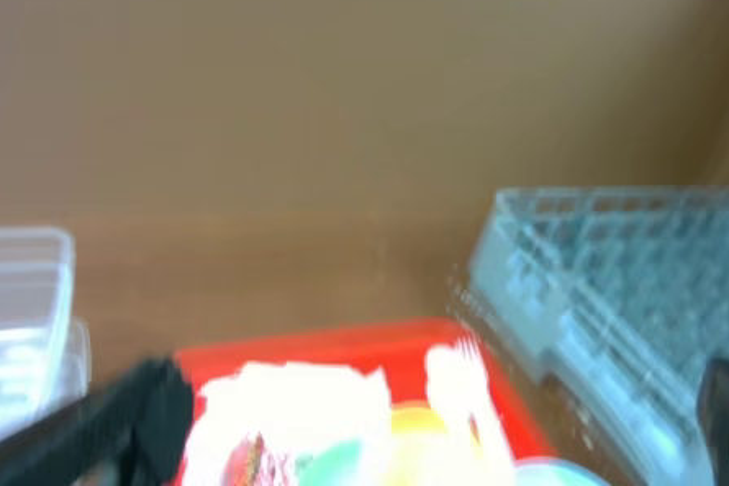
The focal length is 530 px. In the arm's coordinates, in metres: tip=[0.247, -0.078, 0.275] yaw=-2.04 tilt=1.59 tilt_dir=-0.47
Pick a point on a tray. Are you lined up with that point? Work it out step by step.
Tray: pixel (331, 352)
Where the gripper would land if lowered vertically: below the picture
Gap right in the picture ≈ -0.039 m
Gap up in the picture ≈ 0.296 m
Picture right, in the arm's axes = (cos(yaw), sin(yaw)) = (cos(-2.04), sin(-2.04)) = (-0.452, -0.892)
Picture up, in the arm's axes = (-sin(yaw), cos(yaw)) = (0.892, -0.452)
Move = gap right × picture right + gap up × picture up = -0.039 × (-0.452, -0.892) + 0.296 × (0.892, -0.452) = (0.282, -0.099) m
Goal = tip + move = (0.247, -0.078) + (0.282, -0.099) = (0.529, -0.177) m
Distance to move = √(0.282² + (-0.099)²) = 0.299 m
Lined up (within 0.02 m)? 0.299 ≥ 0.02, so no
